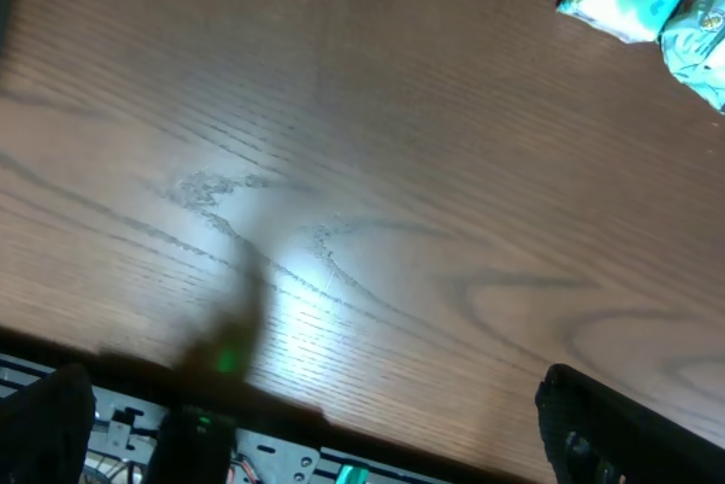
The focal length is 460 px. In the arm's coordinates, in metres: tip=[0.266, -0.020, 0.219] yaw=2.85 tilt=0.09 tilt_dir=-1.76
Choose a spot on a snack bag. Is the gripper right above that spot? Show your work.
Snack bag: pixel (624, 2)
Spot straight below the gripper: (314, 155)
Offset right in the image ≈ 0.164 m
Offset up in the image ≈ 0.092 m
Image right, in the arm's axes = (cos(yaw), sin(yaw)) = (cos(2.85), sin(2.85)) = (-0.958, 0.287)
Image up, in the arm's axes = (-sin(yaw), cos(yaw)) = (-0.287, -0.958)
Move = offset right × image right + offset up × image up = 0.164 × (-0.958, 0.287) + 0.092 × (-0.287, -0.958) = (-0.184, -0.041) m
Goal = tip + move = (0.266, -0.020) + (-0.184, -0.041) = (0.082, -0.061) m
Distance to move = √((-0.184)² + (-0.041)²) = 0.189 m
Lined up (within 0.02 m)? 0.189 ≥ 0.02, so no
